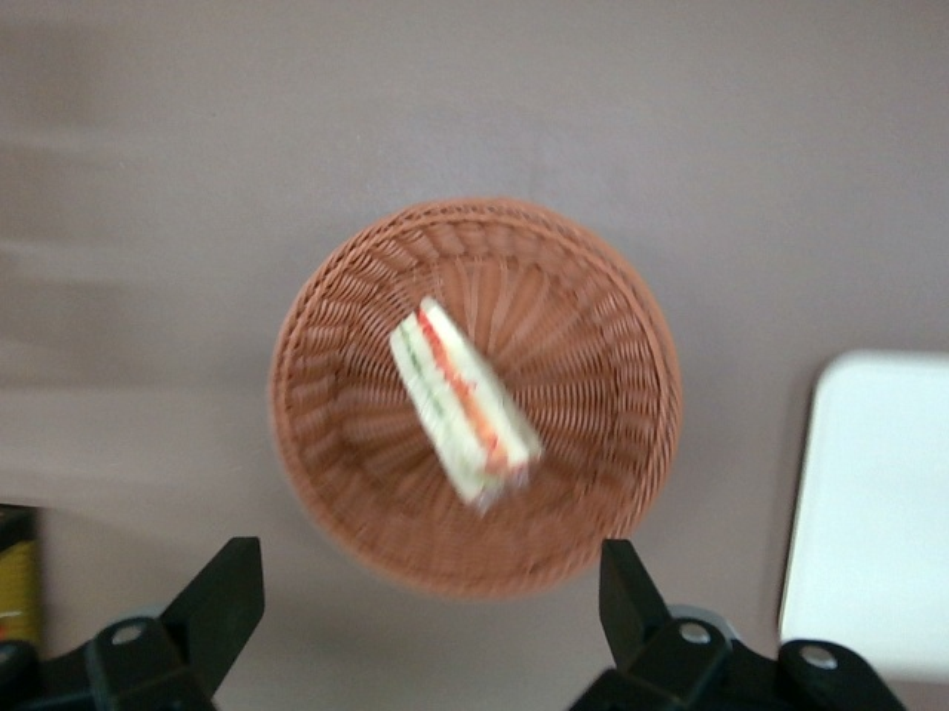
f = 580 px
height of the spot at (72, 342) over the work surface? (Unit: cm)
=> Around 0 cm
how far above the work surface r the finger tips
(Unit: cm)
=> Around 30 cm
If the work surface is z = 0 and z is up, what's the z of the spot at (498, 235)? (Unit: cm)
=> Around 4 cm
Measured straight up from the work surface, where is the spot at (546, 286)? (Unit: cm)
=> Around 2 cm
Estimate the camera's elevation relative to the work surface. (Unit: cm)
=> Around 45 cm
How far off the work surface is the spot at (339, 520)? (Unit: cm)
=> Around 5 cm
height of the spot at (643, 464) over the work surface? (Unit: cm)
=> Around 5 cm
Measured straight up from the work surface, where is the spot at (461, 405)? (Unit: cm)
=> Around 10 cm
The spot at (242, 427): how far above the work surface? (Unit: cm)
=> Around 0 cm
